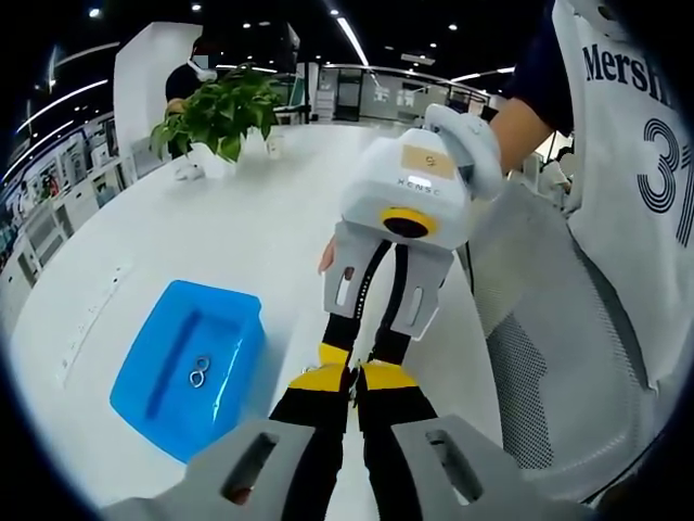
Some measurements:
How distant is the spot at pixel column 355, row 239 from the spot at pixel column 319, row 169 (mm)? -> 554
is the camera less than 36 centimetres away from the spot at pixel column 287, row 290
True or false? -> true
